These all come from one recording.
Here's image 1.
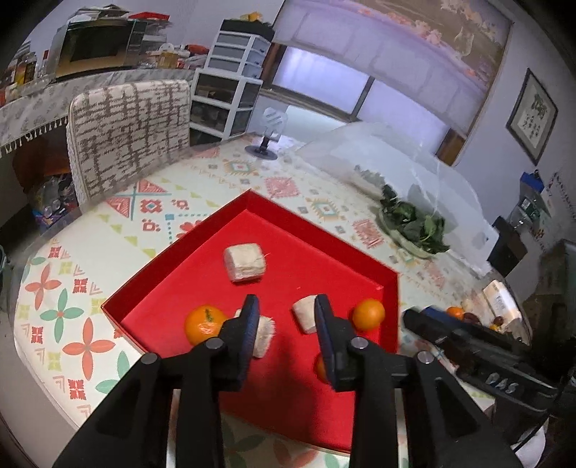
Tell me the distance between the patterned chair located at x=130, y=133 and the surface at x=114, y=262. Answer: Approx. 394 millimeters
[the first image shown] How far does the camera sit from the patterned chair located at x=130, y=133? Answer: Approx. 373 millimeters
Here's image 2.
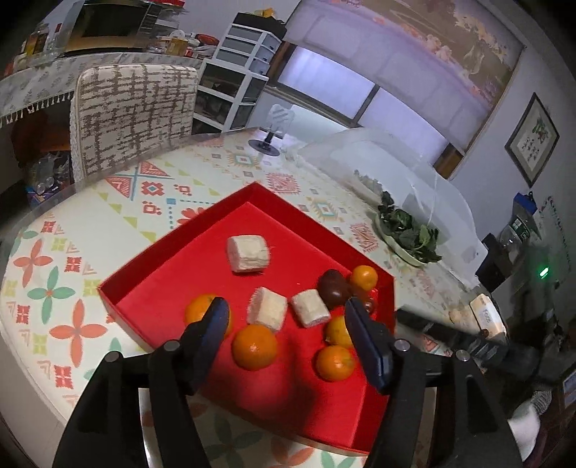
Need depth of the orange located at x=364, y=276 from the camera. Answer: Approx. 253 millimeters
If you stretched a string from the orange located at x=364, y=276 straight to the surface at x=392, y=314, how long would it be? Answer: Approx. 59 millimeters
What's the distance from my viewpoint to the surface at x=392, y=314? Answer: Approx. 225 millimeters
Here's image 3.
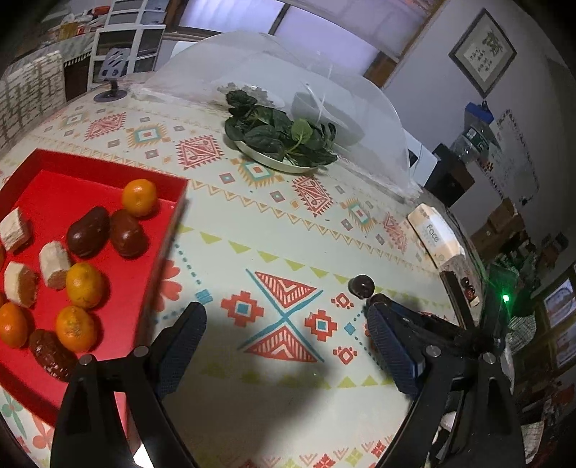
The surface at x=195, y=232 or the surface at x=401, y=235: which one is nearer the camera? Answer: The surface at x=195, y=232
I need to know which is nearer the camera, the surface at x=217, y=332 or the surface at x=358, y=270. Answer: The surface at x=217, y=332
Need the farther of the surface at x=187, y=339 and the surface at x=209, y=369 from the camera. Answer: The surface at x=209, y=369
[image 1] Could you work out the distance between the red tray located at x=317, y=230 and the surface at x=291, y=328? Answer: Approx. 132 millimeters
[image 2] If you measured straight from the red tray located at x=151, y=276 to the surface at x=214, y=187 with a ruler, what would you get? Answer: Approx. 171 millimeters
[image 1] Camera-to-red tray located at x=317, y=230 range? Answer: Approx. 281 millimeters
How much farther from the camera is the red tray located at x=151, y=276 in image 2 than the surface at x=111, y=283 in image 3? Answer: 27 millimeters
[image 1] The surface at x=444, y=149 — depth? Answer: Approx. 1186 millimeters
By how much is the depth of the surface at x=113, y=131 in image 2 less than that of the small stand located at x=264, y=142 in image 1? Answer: 173 millimeters
